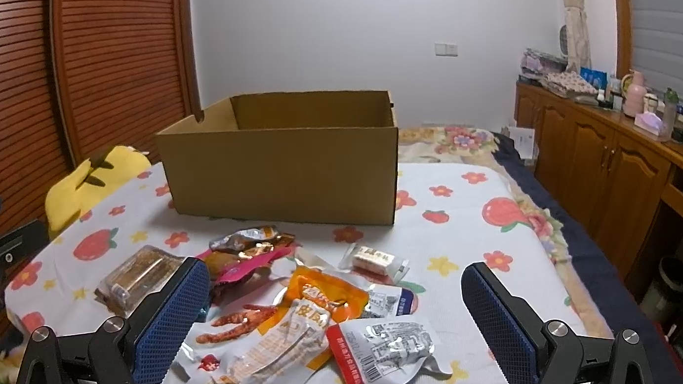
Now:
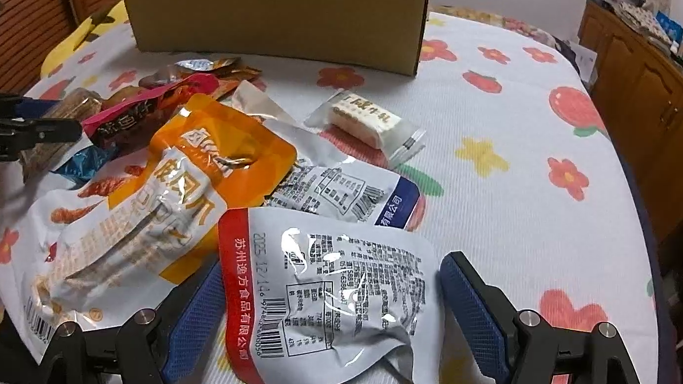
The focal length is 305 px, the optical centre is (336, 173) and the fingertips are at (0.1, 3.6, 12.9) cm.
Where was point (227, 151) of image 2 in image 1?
[332, 298]
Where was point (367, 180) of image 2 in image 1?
[386, 293]
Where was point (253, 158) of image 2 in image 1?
[346, 300]
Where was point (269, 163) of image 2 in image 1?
[354, 301]
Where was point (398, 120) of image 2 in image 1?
[393, 257]
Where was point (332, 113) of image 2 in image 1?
[354, 260]
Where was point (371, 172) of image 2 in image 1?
[387, 289]
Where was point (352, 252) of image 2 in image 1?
[392, 327]
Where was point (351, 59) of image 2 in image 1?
[349, 220]
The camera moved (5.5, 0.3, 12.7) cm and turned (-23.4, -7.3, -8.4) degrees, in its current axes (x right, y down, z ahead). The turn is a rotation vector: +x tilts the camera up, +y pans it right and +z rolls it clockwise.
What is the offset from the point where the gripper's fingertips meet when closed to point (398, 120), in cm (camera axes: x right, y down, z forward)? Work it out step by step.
In image 1: (393, 257)
Lens distortion: small
Corrected for the turn = (393, 257) rotated by (23.4, 7.3, 8.4) degrees = (428, 141)
Shift in x = 428 - 398 = 30 px
Pixels from centre = 428 - 336 = 92 px
Depth = (focal length × move right - pixels from centre × move ahead) / shift = (305 × 5.5 - 92 × 12.7) / 30 = (1677.5 - 1168.4) / 30 = 509.1 / 30 = 17.0 cm
Right of the camera ≈ 3.6 cm
Down from the camera ≈ -3.0 cm
Offset = (right, down, depth) - fingertips = (3.6, -3.0, 17.0) - (0.1, 3.6, 12.9) = (3.5, -6.6, 4.1) cm
Between the fingers? no
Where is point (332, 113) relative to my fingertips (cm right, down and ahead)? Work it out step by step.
In image 1: (354, 260)
Lens distortion: small
Corrected for the turn = (354, 260) rotated by (23.4, 7.3, 8.4) degrees = (389, 138)
Shift in x = 389 - 332 = 57 px
Pixels from centre = 389 - 336 = 53 px
Depth = (focal length × move right - pixels from centre × move ahead) / shift = (305 × 5.5 - 53 × 12.7) / 57 = (1677.5 - 673.1) / 57 = 1004.4 / 57 = 17.6 cm
Right of the camera = (x - centre x) × depth / focal length = (332 - 336) × 17.6 / 305 = -0.2 cm
Down from the camera = (y - centre y) × depth / focal length = (113 - 173) × 17.6 / 305 = -3.5 cm
Offset = (right, down, depth) - fingertips = (-0.2, -3.5, 17.6) - (0.1, 3.6, 12.9) = (-0.3, -7.1, 4.7) cm
Between the fingers? no
